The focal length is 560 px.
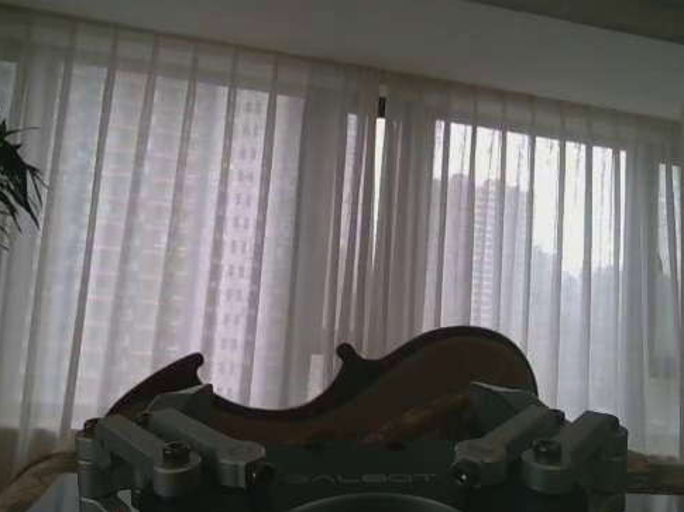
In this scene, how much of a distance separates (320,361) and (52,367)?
1.22 m

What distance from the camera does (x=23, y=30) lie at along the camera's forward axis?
2510 mm

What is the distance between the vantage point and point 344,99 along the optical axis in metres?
2.86

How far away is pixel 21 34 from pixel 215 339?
5.507 feet

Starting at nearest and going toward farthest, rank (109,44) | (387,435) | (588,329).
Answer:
1. (387,435)
2. (109,44)
3. (588,329)

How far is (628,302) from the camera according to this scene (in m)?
3.15

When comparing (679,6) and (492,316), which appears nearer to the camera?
(679,6)

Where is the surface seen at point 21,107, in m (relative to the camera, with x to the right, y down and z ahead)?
(-1.472, -0.682, 2.476)

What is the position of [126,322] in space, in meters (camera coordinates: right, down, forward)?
(-0.984, 0.301, 2.477)

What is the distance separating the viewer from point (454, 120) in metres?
3.02

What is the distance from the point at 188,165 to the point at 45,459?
1.51 metres

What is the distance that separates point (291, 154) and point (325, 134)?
206 millimetres

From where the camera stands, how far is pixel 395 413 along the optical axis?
2030 mm

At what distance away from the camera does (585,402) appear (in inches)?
113.74

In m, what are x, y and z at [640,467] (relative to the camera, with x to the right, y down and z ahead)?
(0.841, 0.597, 1.585)

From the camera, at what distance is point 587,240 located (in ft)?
10.27

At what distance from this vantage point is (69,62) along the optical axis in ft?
8.35

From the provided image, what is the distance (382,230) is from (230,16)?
1.23 m

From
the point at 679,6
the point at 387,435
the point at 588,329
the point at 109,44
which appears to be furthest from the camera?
the point at 588,329

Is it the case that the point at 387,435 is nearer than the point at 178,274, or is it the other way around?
the point at 387,435

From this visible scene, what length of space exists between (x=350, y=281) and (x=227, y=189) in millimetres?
748

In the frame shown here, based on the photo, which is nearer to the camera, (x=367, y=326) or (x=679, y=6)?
(x=679, y=6)

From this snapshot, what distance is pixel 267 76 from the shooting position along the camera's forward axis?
2766mm
